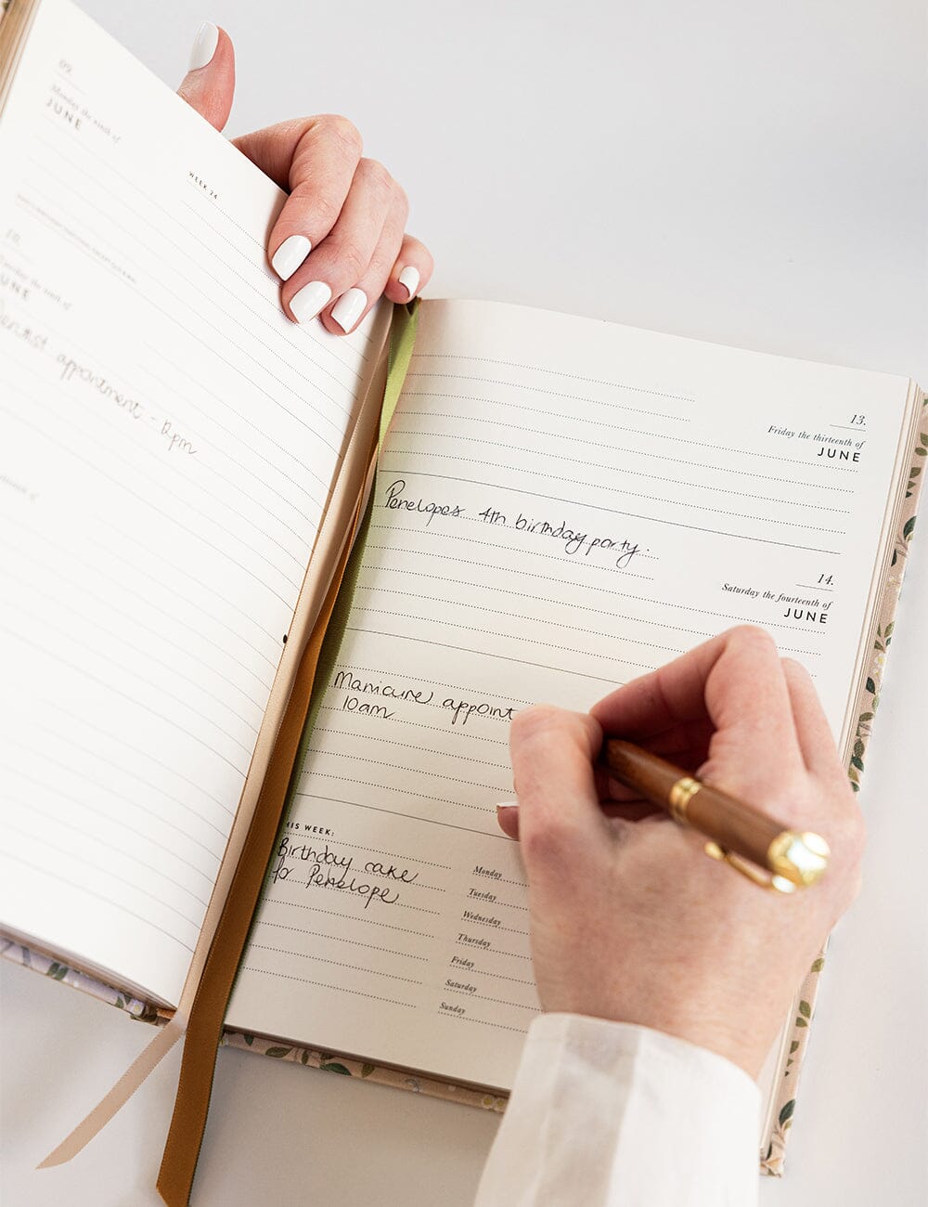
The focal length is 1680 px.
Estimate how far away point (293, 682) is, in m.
0.54
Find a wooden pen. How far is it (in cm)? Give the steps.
Position in the image: (722, 820)
Edge pixels: (603, 747), (820, 877)
Span in the image = sqrt((820 - 603)^2 + (877 - 747)^2) = 253 px
True span: about 6.2 cm
Depth = focal length * true span / span in the image = 1680 * 6.2 / 253 = 41.2 cm
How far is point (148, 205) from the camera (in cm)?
49.9
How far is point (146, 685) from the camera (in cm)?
49.4
